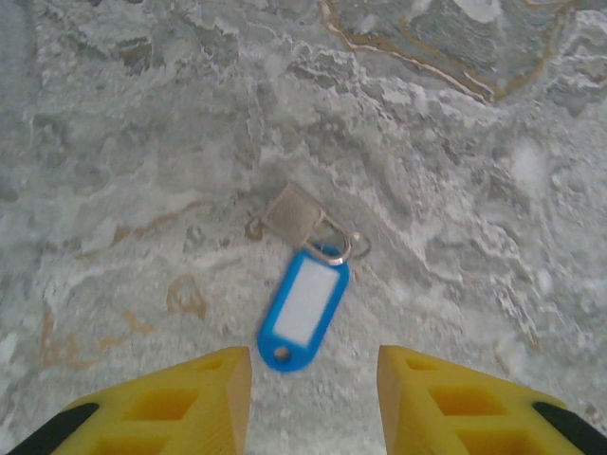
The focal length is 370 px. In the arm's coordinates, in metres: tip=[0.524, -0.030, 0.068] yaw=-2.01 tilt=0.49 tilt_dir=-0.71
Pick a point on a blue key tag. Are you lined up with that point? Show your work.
Blue key tag: pixel (303, 308)
Spot straight below the gripper: (296, 325)
Offset right in the image ≈ 0.003 m
Offset up in the image ≈ 0.006 m
Image right, in the arm's axes = (cos(yaw), sin(yaw)) = (cos(-2.01), sin(-2.01)) = (-0.425, -0.905)
Image up, in the arm's axes = (-sin(yaw), cos(yaw)) = (0.905, -0.425)
Move = offset right × image right + offset up × image up = 0.003 × (-0.425, -0.905) + 0.006 × (0.905, -0.425) = (0.004, -0.005) m
Target = tip + move = (0.524, -0.030) + (0.004, -0.005) = (0.528, -0.035) m
Length of the move = √(0.004² + (-0.005)²) = 0.006 m
Lined up (within 0.02 m)? 0.006 < 0.02, so yes
